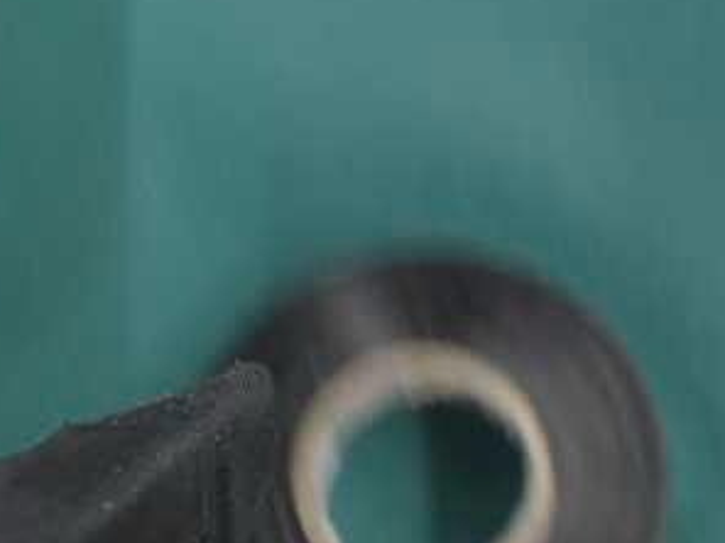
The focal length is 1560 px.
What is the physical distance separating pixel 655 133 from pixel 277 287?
0.213 feet

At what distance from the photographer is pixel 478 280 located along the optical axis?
0.225 m

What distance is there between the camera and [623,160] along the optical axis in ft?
0.811

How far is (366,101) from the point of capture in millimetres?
250

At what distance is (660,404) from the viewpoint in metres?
0.238

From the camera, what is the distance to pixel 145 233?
0.807 feet

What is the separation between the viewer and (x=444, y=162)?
24.8 cm

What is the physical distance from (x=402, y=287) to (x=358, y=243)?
0.071ft

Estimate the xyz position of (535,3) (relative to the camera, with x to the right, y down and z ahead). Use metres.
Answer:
(0.028, -0.043, 0.254)

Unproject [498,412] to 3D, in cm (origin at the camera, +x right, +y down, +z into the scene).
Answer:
(2.0, 2.1, 22.7)

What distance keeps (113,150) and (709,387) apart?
10.0cm

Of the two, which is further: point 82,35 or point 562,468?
point 82,35

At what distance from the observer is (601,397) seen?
0.724 feet

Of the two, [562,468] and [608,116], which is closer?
[562,468]

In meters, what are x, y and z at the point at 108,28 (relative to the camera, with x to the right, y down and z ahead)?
(-0.040, -0.039, 0.254)

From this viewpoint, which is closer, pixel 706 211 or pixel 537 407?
pixel 537 407

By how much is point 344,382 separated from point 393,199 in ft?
0.121

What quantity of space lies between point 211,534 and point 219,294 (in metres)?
0.096

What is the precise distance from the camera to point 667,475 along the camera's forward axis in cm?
21.9

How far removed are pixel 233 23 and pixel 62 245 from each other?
0.045 metres

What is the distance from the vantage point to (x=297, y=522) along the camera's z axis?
0.718ft
